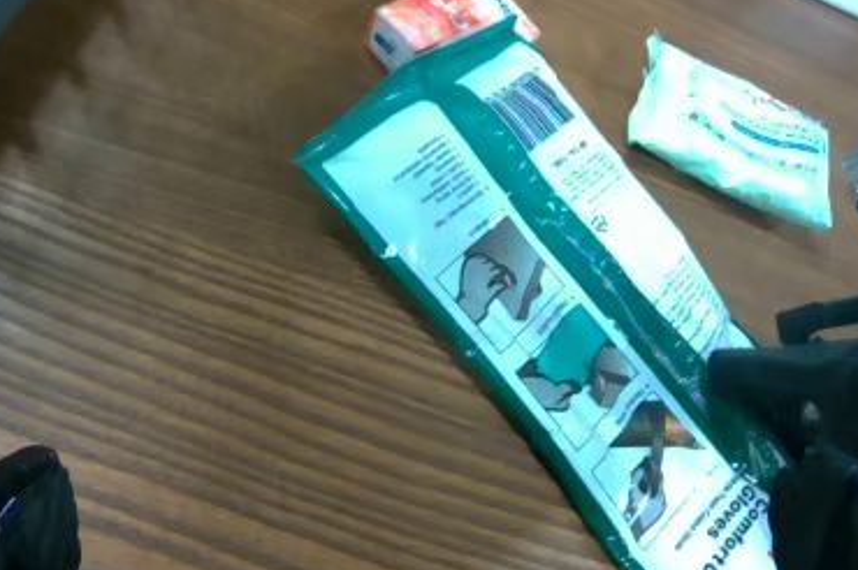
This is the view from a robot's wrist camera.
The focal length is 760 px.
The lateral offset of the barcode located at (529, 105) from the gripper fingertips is 43 mm right.
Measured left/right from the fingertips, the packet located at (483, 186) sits 20 mm right.
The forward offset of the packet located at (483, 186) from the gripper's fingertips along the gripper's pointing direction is 217 mm.
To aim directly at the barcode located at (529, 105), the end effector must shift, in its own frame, down.
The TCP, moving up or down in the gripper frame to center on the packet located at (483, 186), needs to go 53 mm down.
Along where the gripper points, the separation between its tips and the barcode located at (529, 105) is 256 mm.
